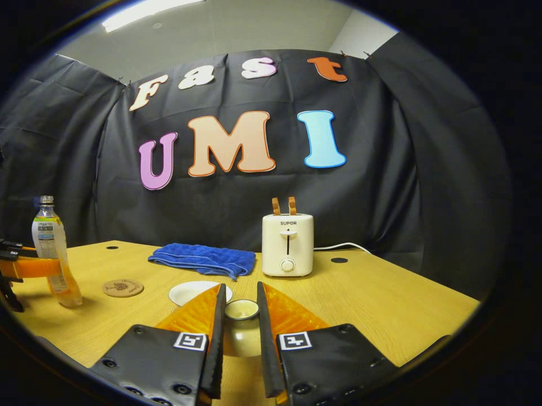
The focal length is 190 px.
Tell me how far it is between the spot at pixel <237, 238> and the spot at pixel <241, 114>. [cm] Digits only.
69.5
The spot at pixel <201, 272> is how far from the camera in cm? Digits only.
44.1
Roughly how far is the spot at pixel <201, 272> from the spot at pixel <163, 123> in the actual scene in cm? Digits only.
94.8
I'm wondering how far the spot at pixel <192, 117> is from the spot at pixel <221, 292>. [cm] Digits only.
99.0
Could you estimate how far the spot at pixel <241, 114> is from the camera in cm? Digits only.
80.4
Please report the distance between the lens and the spot at pixel <281, 91>. [cm] Digits only.
80.8
Tell me the distance between the camera and the spot at pixel <192, 117>. [cm] Digits only.
80.6
